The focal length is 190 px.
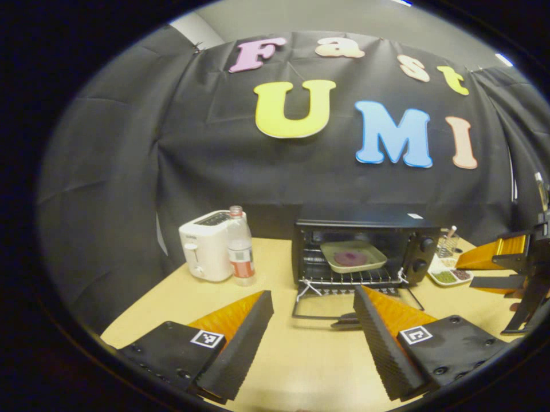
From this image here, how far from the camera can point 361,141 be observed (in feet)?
2.074

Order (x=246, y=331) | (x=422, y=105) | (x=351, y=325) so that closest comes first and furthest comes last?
(x=246, y=331), (x=351, y=325), (x=422, y=105)

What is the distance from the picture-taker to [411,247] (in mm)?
338

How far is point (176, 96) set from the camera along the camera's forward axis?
0.734 metres

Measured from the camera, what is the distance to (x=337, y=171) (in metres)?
0.675

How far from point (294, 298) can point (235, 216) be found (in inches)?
10.88

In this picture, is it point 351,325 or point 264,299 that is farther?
point 351,325

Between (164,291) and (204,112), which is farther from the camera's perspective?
(204,112)

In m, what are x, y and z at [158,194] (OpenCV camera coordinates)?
(-0.619, -0.068, 0.827)

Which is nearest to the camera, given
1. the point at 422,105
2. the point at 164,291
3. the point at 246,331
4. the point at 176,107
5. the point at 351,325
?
the point at 246,331

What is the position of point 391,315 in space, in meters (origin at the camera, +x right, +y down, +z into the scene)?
(0.067, 0.077, 0.075)

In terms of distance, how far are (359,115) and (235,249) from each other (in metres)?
0.727

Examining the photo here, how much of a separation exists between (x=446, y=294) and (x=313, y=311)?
14.76 inches

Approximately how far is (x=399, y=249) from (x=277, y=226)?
0.498 meters

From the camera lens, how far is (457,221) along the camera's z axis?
21.79 inches

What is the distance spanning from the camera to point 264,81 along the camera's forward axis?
26.34 inches

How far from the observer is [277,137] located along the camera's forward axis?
2.268ft

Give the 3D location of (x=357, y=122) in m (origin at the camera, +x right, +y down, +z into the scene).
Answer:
(0.319, -0.394, 0.623)

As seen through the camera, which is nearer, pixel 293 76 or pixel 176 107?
pixel 293 76

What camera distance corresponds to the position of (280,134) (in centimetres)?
68.5

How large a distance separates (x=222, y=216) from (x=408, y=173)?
0.748m

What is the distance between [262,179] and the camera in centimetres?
74.0

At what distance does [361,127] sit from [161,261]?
118.8 cm
